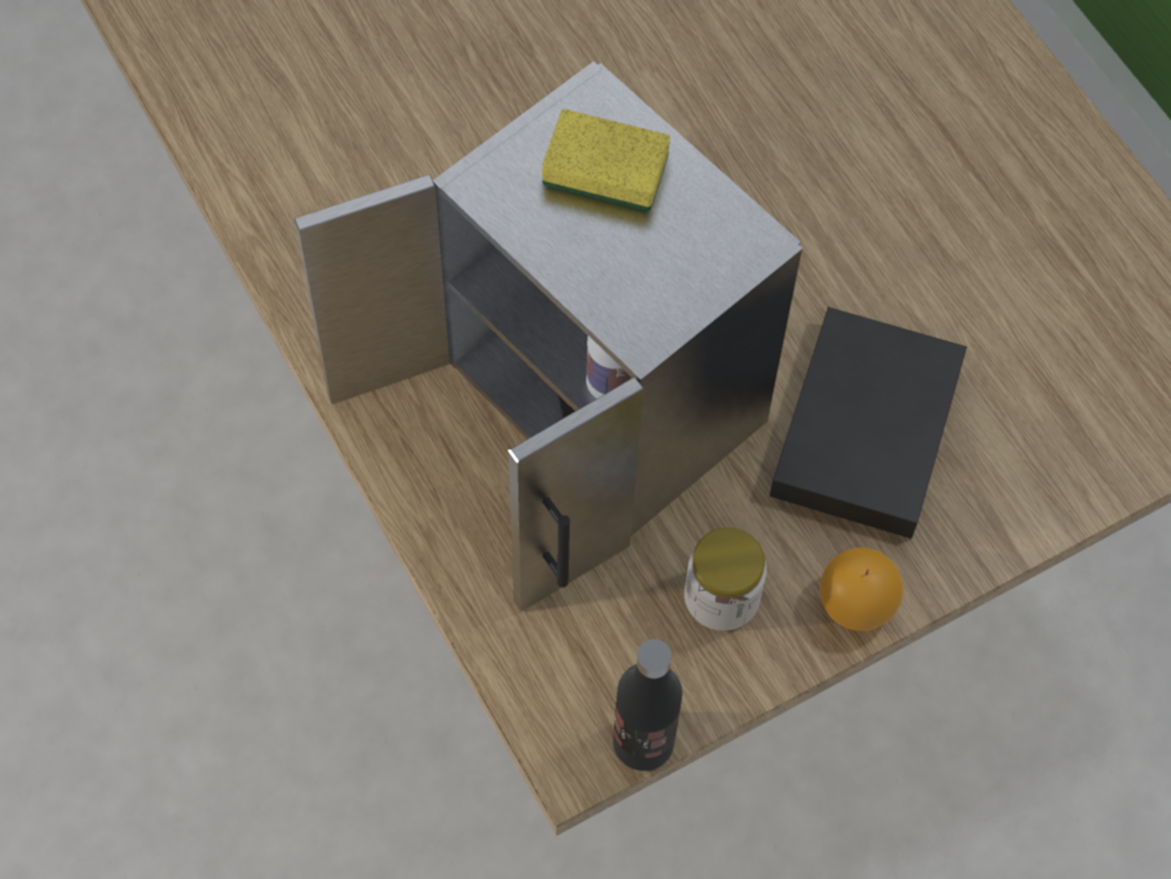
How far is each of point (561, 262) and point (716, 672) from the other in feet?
1.501

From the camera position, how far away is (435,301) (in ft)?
7.074

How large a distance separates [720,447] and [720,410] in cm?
9.4

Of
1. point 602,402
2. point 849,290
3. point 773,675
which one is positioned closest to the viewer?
point 602,402

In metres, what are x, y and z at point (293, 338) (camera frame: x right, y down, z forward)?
(-0.310, -0.107, 2.293)

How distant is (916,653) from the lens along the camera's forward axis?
314.0 centimetres

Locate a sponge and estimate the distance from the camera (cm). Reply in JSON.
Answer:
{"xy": [605, 159], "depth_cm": 195.6}

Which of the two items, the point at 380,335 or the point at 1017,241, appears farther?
the point at 1017,241

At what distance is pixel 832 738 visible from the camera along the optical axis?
10.104 feet

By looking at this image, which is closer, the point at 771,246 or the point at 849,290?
the point at 771,246

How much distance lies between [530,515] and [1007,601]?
55.03 inches

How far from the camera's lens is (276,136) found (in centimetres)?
240.8

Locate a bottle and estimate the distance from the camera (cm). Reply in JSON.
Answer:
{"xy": [647, 709], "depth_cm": 194.8}

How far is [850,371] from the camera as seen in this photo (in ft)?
7.354

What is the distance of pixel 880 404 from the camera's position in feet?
7.298

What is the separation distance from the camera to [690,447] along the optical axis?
2.130 metres

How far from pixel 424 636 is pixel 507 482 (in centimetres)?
96.2

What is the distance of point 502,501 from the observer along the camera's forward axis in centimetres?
221.1

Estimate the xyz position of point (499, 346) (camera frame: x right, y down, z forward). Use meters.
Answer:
(-0.091, -0.098, 2.279)
